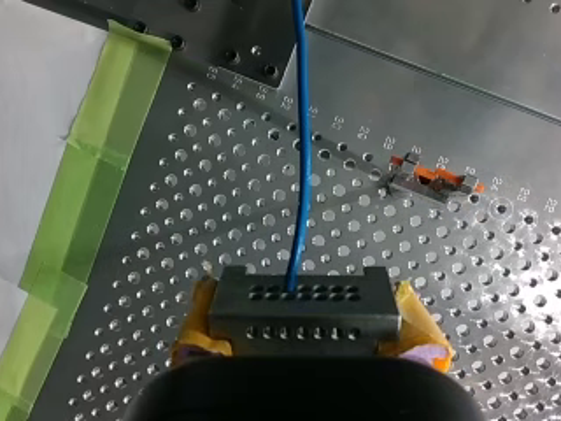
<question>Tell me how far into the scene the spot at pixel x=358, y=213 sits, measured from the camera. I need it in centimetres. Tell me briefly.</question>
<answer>Estimated at 38.3 cm.</answer>
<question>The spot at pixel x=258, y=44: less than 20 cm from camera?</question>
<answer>no</answer>
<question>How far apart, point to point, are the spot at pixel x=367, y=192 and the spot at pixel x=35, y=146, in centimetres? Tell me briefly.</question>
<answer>Close to 25.5 cm.</answer>
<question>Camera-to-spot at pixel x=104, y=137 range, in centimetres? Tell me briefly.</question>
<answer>Approximately 40.6 cm.</answer>
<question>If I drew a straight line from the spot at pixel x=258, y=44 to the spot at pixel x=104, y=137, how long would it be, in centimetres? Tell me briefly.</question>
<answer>I get 13.5 cm.</answer>
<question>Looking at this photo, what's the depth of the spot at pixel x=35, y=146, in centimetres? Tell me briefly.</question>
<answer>Roughly 41.3 cm from the viewpoint.</answer>
